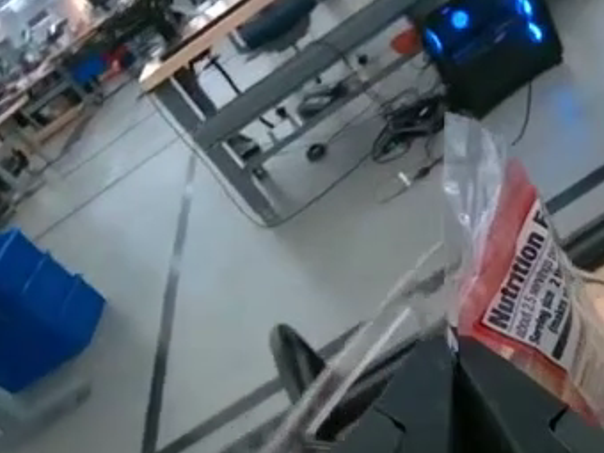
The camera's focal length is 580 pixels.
am i right that the surface at (13,29) is further from camera than the surface at (448,95)
Answer:
Yes.
Guess how far the surface at (77,302) is from the lens. (in metres)
Answer:
The camera is 2.90 m from the surface at (77,302).
Is the surface at (393,45) at a shallower depth than the surface at (418,198)?
Answer:
No.
Which of these two is further from the camera: the surface at (407,116), the surface at (52,125)?
Answer:
The surface at (52,125) is the more distant one.
how far the surface at (393,45) from the surface at (418,198)
(in metres)
Answer:
They're about 0.84 m apart.
